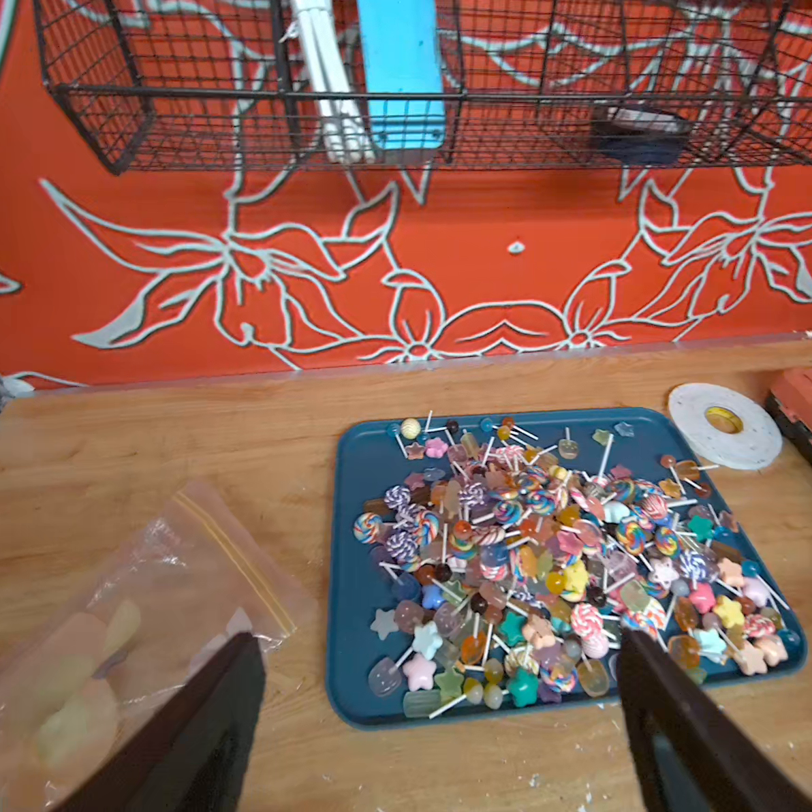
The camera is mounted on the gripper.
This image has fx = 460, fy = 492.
Question: The ziploc bag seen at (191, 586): nearer than 20 inches to the end effector's fingertips?
Answer: Yes

Question: The tray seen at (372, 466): nearer than 7 inches to the end effector's fingertips?
Answer: No

